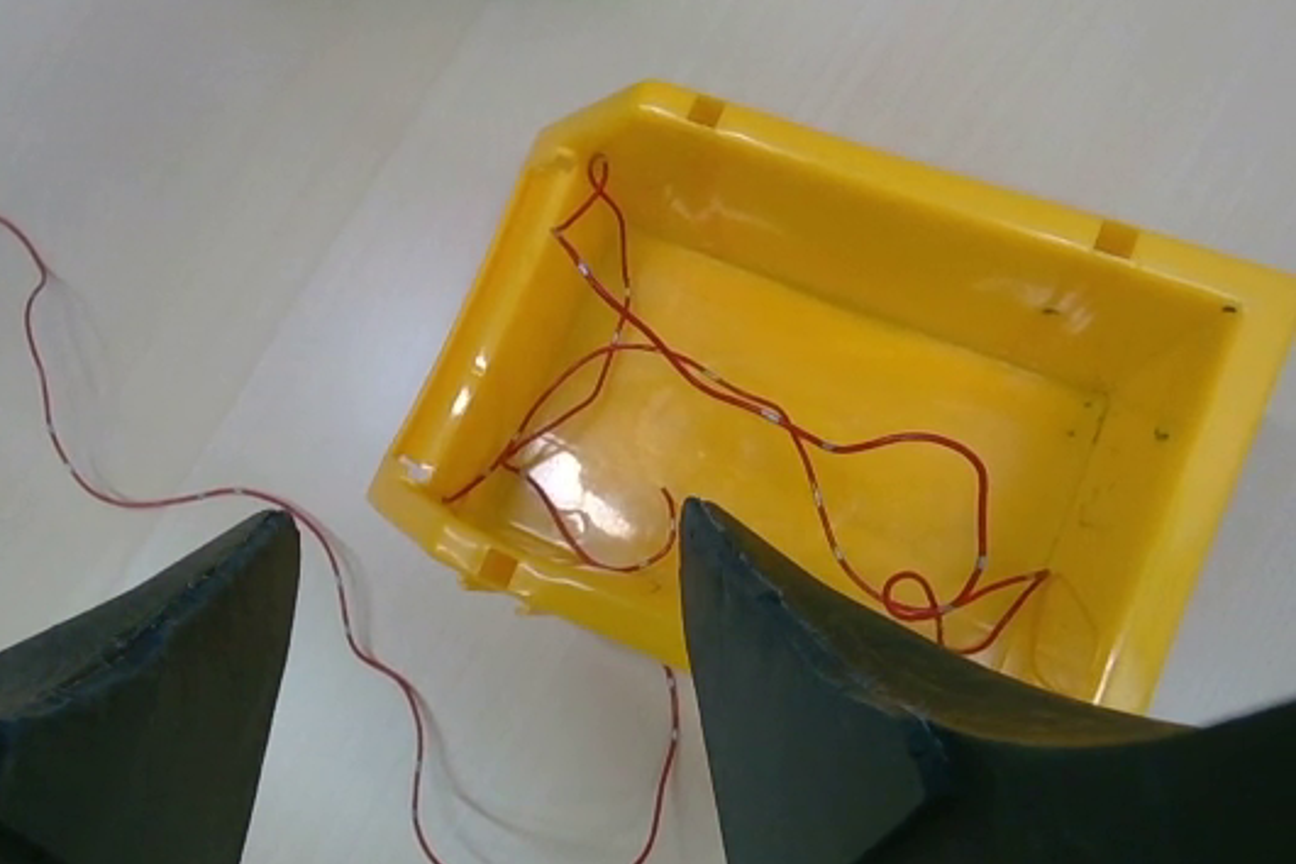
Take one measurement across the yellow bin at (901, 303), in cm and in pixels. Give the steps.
Physical size ≈ 17.4 cm
Edges: (464, 310), (1209, 538)
Size in pixels = √((1209 - 464)² + (538 - 310)²) = 779 px
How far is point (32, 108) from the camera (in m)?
0.367
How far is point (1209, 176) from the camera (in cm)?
26.1
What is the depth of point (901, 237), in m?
0.222
